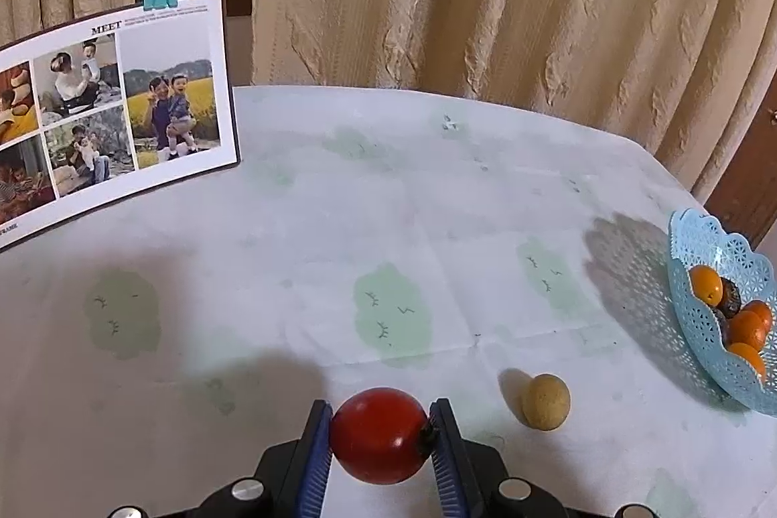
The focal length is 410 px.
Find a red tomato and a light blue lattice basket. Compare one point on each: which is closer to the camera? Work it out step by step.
Red tomato: at (376, 433), depth ≈ 10.8 cm
Light blue lattice basket: at (725, 252), depth ≈ 29.9 cm
Depths: 10.8 < 29.9
Closer to the camera: red tomato
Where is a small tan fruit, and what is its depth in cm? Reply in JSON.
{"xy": [546, 397], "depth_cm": 18.6}
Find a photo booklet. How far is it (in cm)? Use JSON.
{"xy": [89, 113], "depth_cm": 20.9}
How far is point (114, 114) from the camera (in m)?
0.222
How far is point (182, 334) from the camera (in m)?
0.196
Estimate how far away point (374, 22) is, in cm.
47.8
